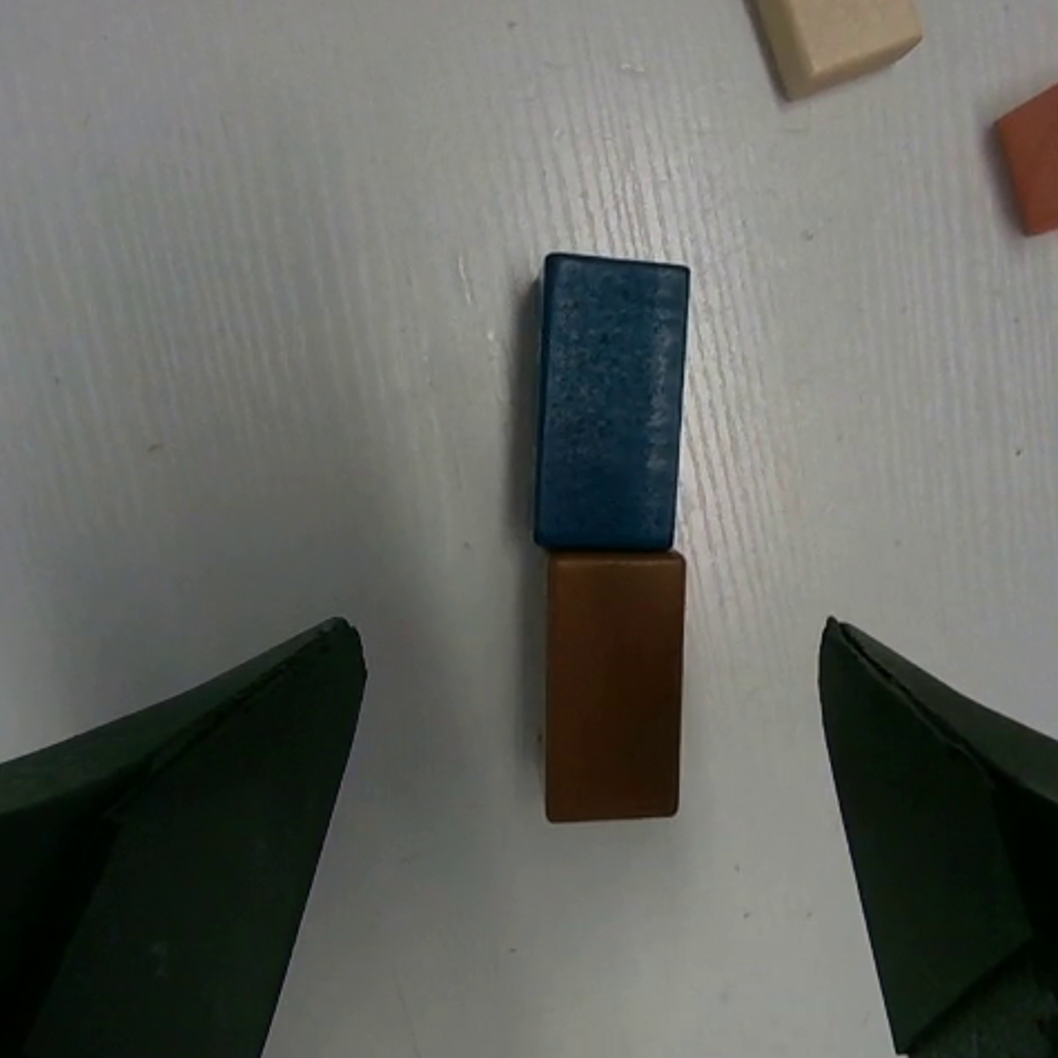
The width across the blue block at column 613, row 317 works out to 29 mm.
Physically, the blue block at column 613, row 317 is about 59 mm in length.
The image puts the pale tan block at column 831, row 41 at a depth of 190 mm.
